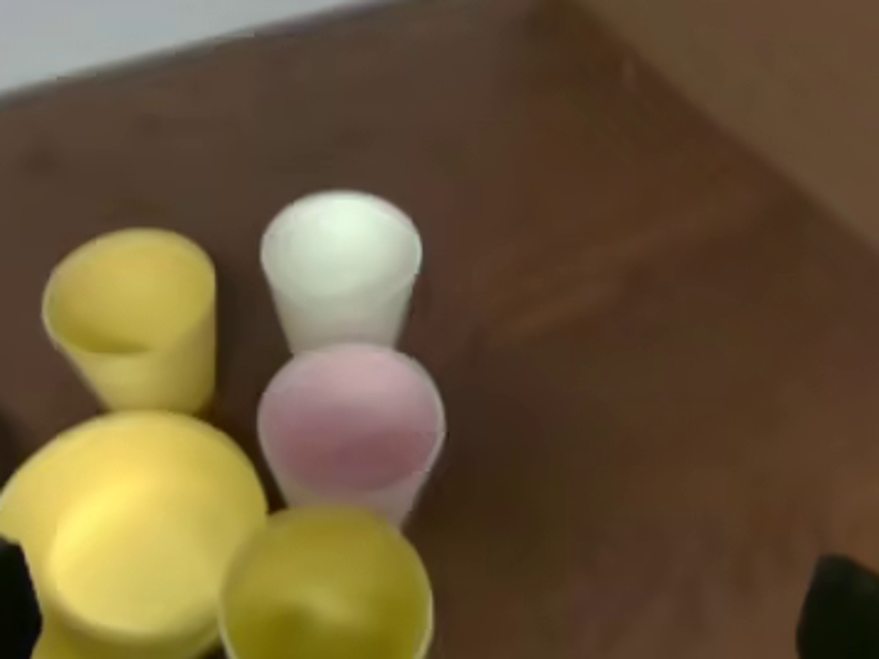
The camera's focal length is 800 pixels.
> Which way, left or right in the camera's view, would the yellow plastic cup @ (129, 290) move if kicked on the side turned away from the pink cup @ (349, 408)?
right
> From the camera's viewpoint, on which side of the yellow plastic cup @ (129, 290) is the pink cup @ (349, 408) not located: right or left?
left
